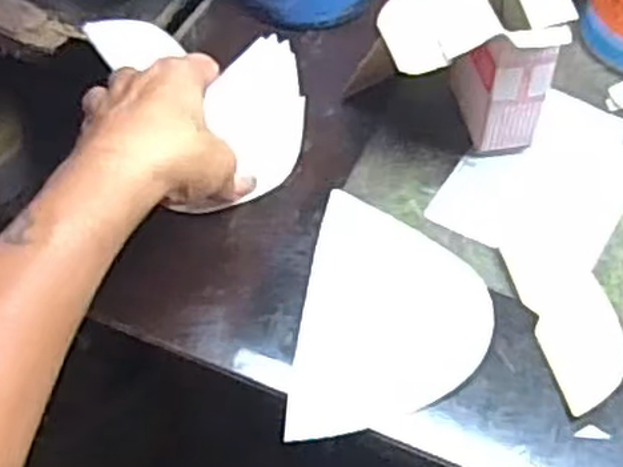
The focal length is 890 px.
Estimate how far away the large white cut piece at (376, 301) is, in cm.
48.0
